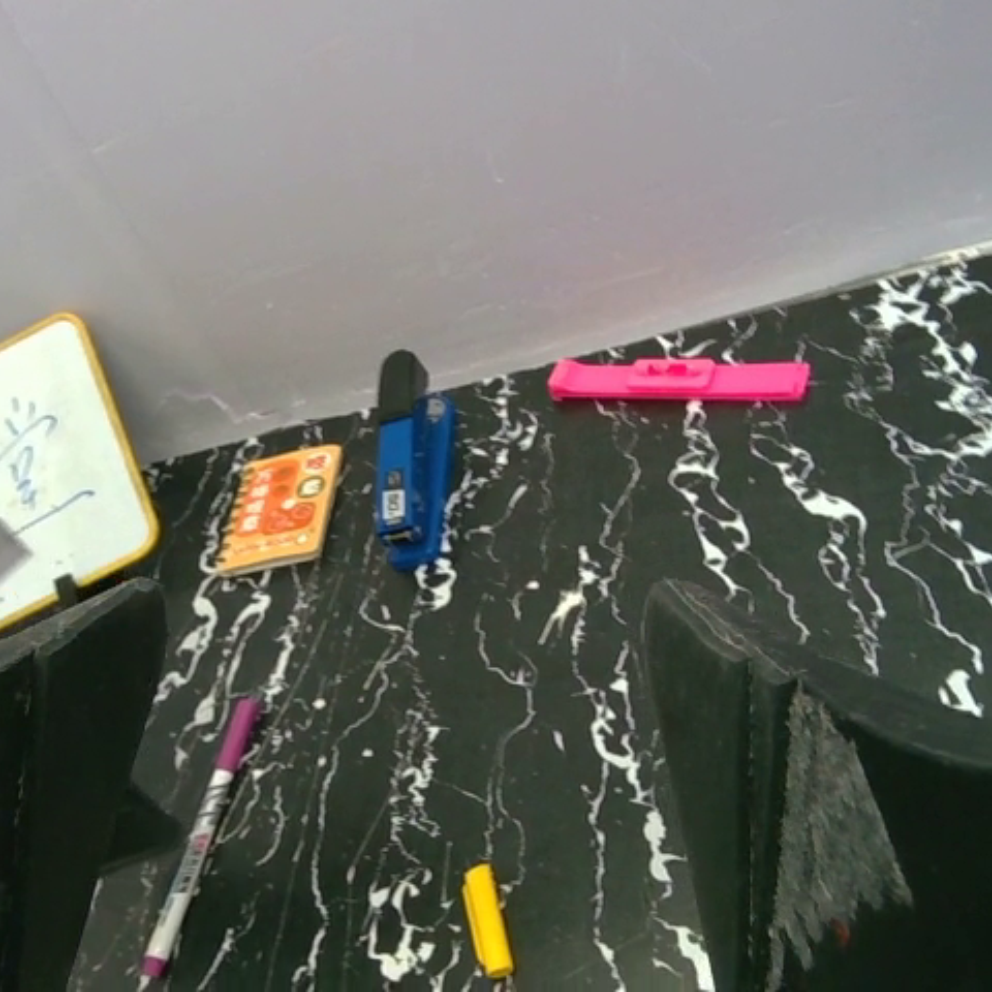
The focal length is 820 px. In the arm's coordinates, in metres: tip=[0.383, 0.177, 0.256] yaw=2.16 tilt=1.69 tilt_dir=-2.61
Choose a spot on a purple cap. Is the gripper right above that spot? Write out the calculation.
Purple cap: at (246, 711)
Going straight down, the gripper lands at: (678, 974)
Error right in the image ≈ -0.204 m
Error up in the image ≈ 0.158 m
Image right, in the arm's axes = (cos(yaw), sin(yaw)) = (cos(2.16), sin(2.16)) = (-0.556, 0.831)
Image up, in the arm's axes = (-sin(yaw), cos(yaw)) = (-0.831, -0.556)
Move = error right × image right + error up × image up = -0.204 × (-0.556, 0.831) + 0.158 × (-0.831, -0.556) = (-0.018, -0.257) m
Goal = tip + move = (0.383, 0.177) + (-0.018, -0.257) = (0.365, -0.080) m
Length of the move = √((-0.018)² + (-0.257)²) = 0.258 m
Lined up (within 0.02 m)? 0.258 ≥ 0.02, so no
